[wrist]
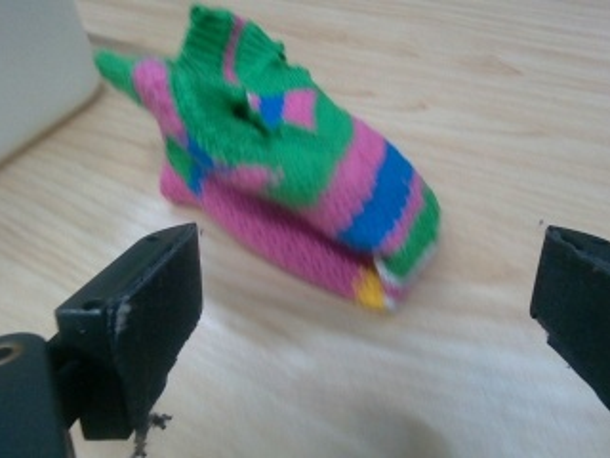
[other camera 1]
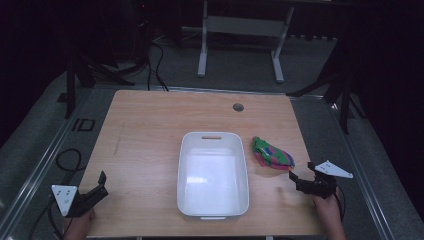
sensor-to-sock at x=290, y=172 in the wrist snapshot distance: 5.2 inches.
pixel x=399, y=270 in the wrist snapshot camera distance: 5.6 inches.
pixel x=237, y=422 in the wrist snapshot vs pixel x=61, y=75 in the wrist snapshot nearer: Pixel x=237, y=422 in the wrist snapshot.
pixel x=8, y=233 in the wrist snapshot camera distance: 7.5 inches.
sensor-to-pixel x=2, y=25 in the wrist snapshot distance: 7.5 inches.
